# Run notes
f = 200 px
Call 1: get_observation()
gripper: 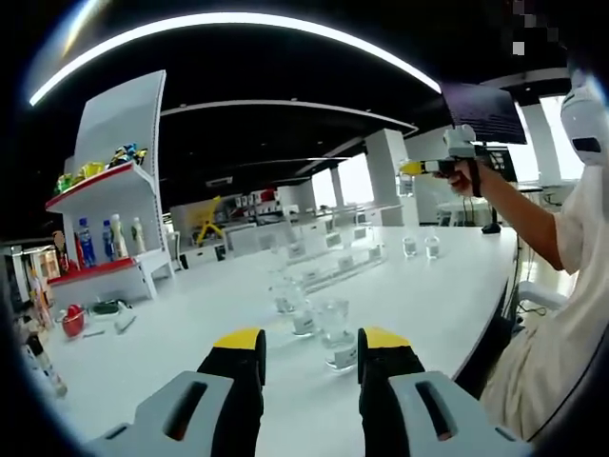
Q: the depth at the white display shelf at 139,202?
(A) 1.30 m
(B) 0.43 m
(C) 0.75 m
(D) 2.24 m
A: C
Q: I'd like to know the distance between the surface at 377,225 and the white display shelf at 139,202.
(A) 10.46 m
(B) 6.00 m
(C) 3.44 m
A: C
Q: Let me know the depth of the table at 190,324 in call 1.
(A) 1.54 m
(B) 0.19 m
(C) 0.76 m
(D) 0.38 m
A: D
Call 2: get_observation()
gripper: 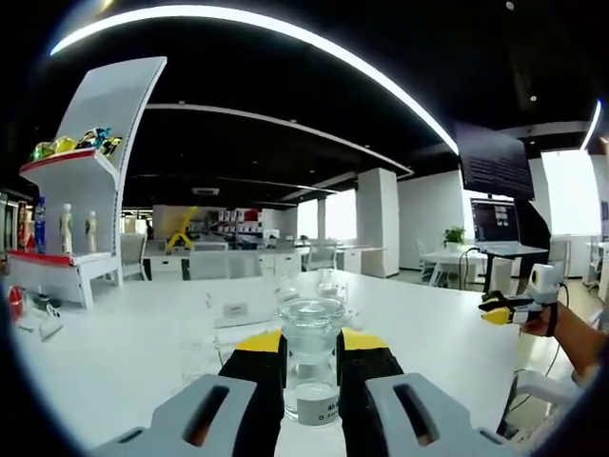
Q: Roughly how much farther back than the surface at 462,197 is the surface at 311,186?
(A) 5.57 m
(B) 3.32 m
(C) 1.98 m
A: C
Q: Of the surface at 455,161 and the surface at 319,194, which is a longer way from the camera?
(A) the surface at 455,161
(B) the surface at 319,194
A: B
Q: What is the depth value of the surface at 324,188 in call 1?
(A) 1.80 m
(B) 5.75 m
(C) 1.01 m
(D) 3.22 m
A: B
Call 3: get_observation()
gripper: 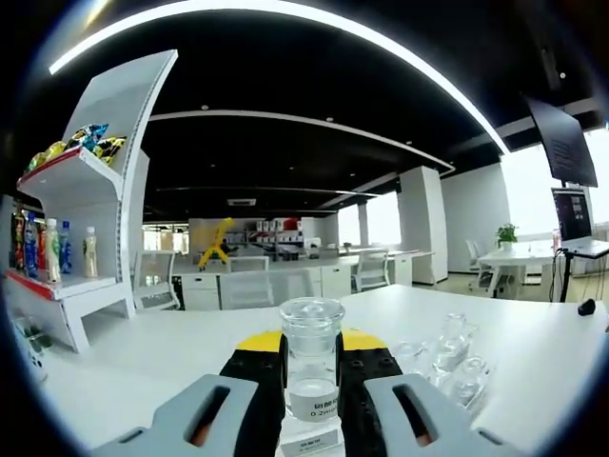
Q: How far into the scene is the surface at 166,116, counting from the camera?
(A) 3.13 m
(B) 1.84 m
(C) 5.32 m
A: B
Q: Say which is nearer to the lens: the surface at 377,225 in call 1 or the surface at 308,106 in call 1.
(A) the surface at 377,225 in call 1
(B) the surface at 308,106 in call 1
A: B
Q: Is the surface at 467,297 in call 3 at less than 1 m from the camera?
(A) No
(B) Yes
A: B
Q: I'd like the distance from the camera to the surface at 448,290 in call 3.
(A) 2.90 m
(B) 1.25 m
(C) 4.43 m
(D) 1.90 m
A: A
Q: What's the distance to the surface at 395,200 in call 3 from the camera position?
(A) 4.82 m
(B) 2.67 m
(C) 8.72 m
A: A
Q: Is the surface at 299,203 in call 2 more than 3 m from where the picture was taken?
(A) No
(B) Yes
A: B
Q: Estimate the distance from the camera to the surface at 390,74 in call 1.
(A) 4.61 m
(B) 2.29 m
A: B
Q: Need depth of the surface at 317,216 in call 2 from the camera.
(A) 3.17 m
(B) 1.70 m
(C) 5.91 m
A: C
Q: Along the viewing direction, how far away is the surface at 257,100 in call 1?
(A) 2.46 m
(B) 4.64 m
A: A
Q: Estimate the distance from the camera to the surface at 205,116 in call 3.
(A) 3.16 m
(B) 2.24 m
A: B
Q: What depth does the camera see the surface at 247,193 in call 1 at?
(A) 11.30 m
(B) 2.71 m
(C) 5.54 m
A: C
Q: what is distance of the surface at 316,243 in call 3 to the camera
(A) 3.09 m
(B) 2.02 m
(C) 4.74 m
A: C
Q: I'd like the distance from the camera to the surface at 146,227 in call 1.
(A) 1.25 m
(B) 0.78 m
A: B
